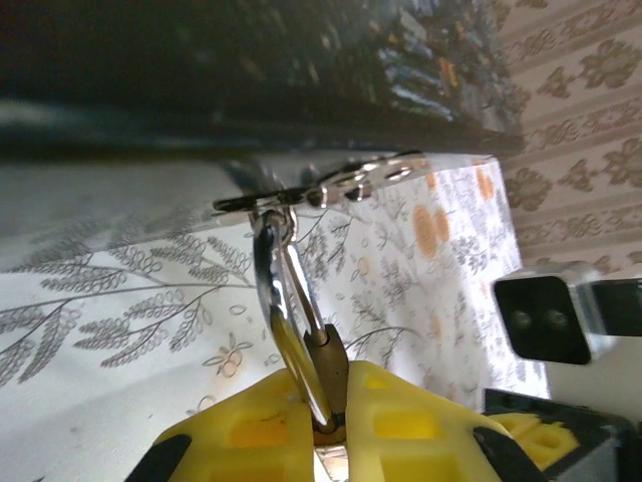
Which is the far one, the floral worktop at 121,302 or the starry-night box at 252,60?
floral worktop
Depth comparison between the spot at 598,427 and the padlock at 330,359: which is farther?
spot at 598,427
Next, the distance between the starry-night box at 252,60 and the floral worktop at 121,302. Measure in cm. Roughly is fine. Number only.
8
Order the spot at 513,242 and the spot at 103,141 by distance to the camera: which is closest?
spot at 103,141
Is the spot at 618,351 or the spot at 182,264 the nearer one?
spot at 182,264
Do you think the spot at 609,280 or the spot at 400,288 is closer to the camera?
spot at 609,280
